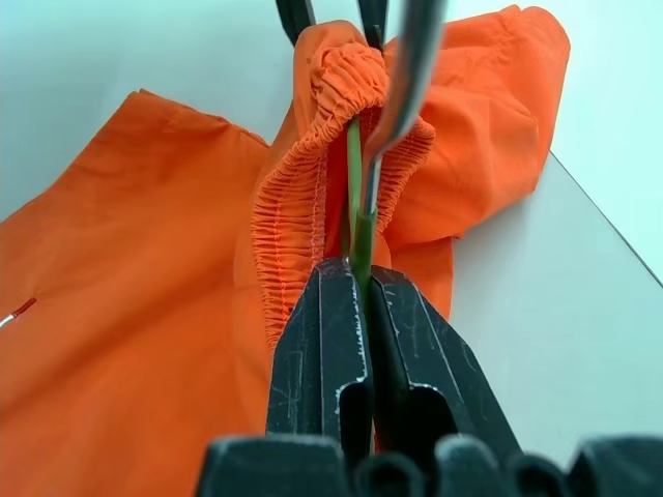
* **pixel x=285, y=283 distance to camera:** 4.7 in
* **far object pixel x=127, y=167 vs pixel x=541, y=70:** pixel x=127, y=167
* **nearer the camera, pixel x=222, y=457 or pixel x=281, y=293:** pixel x=222, y=457
